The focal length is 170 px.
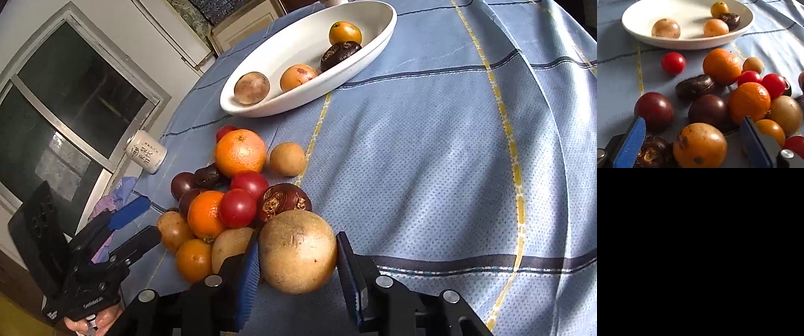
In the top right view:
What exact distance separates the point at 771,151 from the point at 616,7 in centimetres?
52.4

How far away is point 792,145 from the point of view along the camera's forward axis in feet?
0.445

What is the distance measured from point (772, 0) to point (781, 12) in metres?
0.140

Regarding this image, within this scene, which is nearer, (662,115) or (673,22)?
(662,115)

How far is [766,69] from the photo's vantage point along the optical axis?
25.0 centimetres

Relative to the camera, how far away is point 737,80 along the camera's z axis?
20.9 centimetres

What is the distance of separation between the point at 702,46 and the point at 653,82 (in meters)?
0.086

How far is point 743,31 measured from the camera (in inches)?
10.04

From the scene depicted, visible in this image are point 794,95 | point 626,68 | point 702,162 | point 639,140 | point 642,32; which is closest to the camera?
point 639,140

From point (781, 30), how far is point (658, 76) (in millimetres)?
286

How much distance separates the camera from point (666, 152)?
13.9 cm

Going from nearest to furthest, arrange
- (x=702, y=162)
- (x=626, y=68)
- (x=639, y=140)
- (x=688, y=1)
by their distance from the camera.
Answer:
(x=639, y=140), (x=702, y=162), (x=626, y=68), (x=688, y=1)

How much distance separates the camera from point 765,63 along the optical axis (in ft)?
0.855

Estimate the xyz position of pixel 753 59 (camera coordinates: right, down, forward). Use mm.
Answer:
(73, -34, 229)

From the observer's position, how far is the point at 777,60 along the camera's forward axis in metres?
0.267

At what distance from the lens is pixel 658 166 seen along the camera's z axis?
0.129 meters

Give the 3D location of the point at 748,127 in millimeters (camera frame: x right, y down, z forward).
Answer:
(29, 26, 99)

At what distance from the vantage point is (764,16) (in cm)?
39.6

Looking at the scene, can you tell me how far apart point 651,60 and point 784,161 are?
0.753 feet

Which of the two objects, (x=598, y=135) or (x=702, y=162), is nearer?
(x=702, y=162)

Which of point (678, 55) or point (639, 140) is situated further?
point (678, 55)

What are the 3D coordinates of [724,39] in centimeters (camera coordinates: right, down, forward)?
(3.6, -6.5, 24.6)

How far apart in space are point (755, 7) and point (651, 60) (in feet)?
1.144
